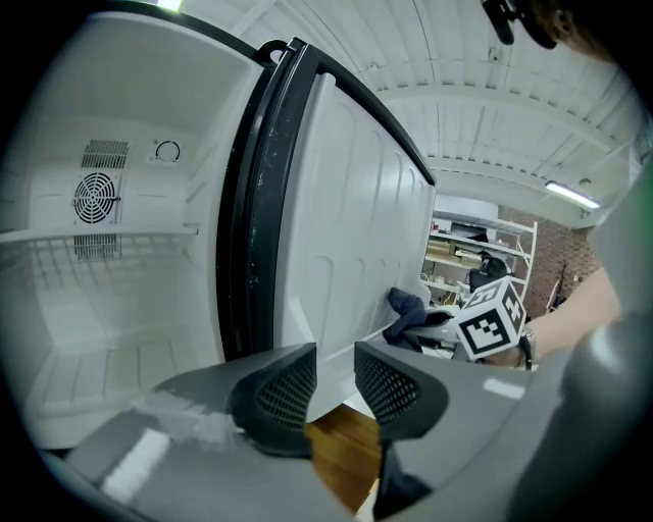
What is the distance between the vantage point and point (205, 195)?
0.114 metres

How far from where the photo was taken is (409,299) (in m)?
0.253

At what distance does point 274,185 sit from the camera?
99 mm

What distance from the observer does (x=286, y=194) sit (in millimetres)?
106

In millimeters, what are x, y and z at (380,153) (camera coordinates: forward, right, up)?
(176, 65, 151)

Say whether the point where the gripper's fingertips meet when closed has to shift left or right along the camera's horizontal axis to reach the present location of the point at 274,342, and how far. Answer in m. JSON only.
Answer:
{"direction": "left", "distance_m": 0.061}

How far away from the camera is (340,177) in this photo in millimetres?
148

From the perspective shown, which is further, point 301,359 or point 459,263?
point 459,263

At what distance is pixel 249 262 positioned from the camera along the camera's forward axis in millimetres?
102

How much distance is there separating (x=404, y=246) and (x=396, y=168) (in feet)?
0.447

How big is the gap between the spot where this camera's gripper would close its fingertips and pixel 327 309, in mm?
66

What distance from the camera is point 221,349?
13.8 centimetres

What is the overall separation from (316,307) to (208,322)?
0.388 feet

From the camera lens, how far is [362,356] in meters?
0.100

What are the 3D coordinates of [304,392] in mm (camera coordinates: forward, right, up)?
(96, -21, -96)

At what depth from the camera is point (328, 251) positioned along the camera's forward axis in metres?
0.156

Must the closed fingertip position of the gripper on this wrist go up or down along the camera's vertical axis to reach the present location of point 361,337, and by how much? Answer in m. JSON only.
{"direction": "down", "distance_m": 0.068}

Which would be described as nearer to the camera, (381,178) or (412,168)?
(381,178)

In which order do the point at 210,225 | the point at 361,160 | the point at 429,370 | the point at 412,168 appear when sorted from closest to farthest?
1. the point at 429,370
2. the point at 210,225
3. the point at 361,160
4. the point at 412,168

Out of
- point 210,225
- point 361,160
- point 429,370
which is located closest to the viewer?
point 429,370

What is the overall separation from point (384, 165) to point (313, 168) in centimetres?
13.3

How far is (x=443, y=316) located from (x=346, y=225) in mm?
238

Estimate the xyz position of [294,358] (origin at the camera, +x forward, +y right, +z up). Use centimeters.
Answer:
(8.9, -2.4, -6.0)

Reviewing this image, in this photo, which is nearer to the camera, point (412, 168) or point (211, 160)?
point (211, 160)

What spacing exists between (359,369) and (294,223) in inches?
4.71

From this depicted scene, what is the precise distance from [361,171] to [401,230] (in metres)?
0.133

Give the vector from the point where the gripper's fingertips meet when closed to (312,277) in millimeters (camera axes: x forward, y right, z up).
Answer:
(42, -27, 41)
